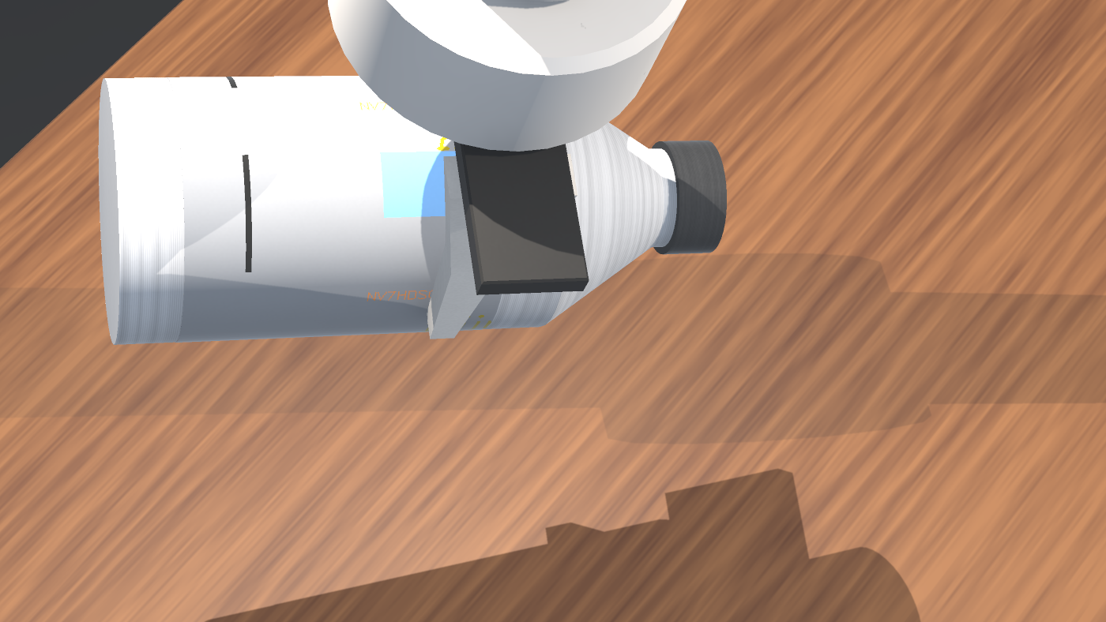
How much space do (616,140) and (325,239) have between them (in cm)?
8.3

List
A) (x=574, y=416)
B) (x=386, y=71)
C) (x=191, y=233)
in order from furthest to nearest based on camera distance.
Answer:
(x=574, y=416), (x=191, y=233), (x=386, y=71)

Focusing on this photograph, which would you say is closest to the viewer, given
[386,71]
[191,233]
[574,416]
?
[386,71]

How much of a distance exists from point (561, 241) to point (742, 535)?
30.7 centimetres

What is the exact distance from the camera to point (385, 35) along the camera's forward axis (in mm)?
424

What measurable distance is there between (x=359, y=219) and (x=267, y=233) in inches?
0.88

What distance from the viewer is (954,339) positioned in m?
0.760

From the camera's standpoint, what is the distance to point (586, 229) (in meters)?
0.523

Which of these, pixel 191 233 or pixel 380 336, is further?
pixel 380 336

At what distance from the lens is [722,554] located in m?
0.723

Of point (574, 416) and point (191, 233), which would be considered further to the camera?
point (574, 416)

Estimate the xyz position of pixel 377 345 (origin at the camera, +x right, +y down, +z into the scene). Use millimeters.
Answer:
(-64, 13, 767)

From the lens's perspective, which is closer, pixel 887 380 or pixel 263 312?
pixel 263 312

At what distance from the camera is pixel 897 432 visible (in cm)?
74.3

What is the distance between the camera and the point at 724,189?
54.7 cm

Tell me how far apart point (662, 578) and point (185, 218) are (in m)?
0.282

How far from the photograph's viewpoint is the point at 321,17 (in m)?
0.841

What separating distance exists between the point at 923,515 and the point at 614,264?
0.233 m

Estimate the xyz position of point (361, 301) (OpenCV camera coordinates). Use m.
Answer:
(-0.047, -0.002, 0.514)

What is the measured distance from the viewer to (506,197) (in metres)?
0.441

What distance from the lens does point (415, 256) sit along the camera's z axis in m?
0.510

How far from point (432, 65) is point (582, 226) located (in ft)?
0.360

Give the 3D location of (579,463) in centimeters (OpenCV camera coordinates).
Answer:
(0.9, 5.4, 74.1)
